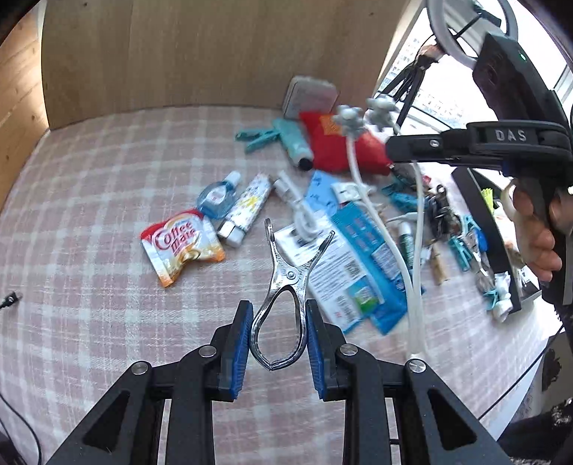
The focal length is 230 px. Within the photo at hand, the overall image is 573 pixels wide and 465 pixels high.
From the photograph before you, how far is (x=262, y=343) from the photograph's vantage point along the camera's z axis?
0.152m

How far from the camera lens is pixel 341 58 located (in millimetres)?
257

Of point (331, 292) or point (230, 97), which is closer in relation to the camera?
point (331, 292)

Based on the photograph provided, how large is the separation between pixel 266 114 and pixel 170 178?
172 millimetres

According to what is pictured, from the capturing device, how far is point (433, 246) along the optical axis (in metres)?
0.243

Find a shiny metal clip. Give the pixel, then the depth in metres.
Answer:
(284,283), 0.148 metres

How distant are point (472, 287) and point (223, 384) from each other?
0.353 m

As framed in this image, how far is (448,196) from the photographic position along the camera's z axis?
34.3 cm

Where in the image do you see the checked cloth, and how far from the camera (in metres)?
(96, 203), 0.166 metres

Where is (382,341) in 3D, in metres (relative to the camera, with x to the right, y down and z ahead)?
(0.087, 0.097, 0.177)

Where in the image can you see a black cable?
[10, 299]

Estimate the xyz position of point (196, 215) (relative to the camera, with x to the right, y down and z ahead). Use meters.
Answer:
(-0.076, -0.015, 0.184)

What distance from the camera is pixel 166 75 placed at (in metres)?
0.223

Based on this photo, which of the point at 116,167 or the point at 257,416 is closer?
the point at 257,416

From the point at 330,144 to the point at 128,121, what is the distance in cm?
26.9

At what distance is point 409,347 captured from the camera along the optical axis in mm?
180

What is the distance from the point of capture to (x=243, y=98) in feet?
0.935

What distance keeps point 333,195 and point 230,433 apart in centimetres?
23.5

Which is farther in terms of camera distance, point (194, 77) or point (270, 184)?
point (194, 77)

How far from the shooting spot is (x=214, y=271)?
17.0 cm

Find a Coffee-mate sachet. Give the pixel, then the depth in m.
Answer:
(182, 244), 0.164 m

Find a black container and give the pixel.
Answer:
(485, 222)

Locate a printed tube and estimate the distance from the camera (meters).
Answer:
(247, 209), 0.194 meters
